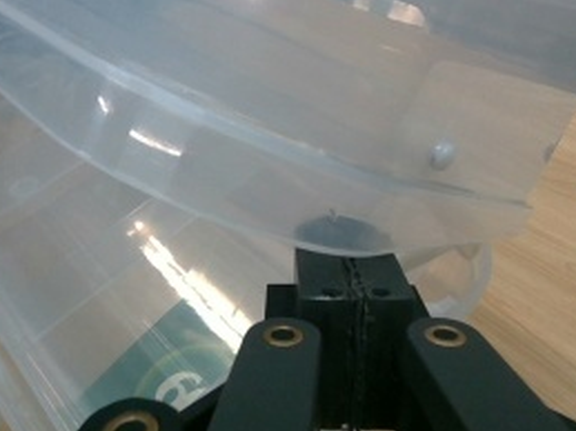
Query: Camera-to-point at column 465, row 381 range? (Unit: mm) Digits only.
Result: 62
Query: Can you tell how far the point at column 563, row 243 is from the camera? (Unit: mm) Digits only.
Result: 321
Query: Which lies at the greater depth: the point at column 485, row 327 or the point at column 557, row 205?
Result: point at column 557, row 205
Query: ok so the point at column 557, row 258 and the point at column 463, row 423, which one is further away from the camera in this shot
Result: point at column 557, row 258
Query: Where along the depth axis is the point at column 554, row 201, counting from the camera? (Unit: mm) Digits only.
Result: 347
